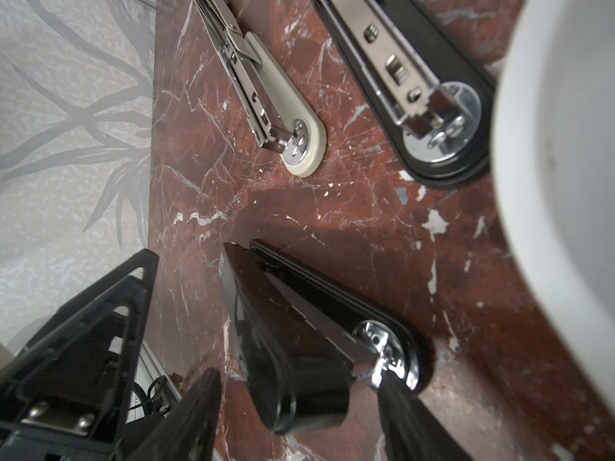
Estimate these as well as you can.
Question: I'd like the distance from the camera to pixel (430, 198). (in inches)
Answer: Maybe 4.7 inches.

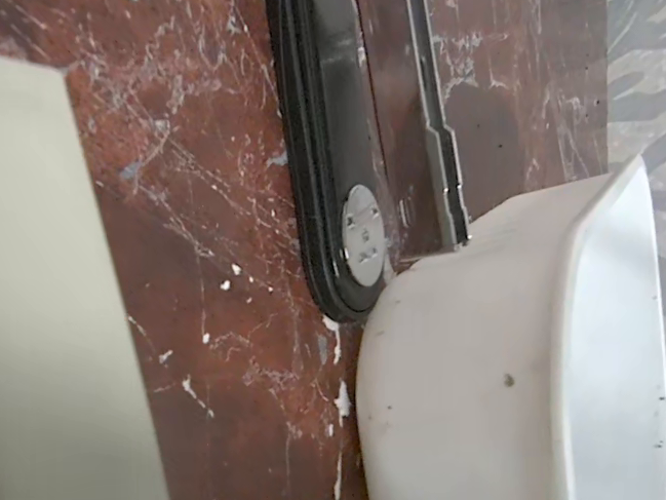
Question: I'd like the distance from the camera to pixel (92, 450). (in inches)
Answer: Maybe 3.0 inches.

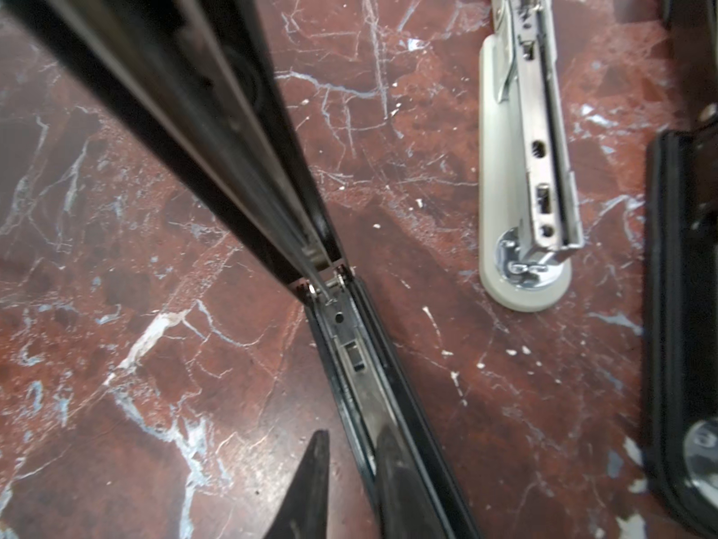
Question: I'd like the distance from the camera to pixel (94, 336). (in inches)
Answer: Maybe 6.5 inches.

